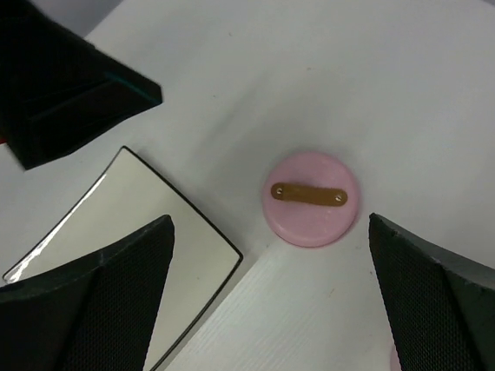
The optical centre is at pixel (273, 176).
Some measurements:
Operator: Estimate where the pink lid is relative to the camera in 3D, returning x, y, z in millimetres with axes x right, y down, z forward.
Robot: (39, 23, 358)
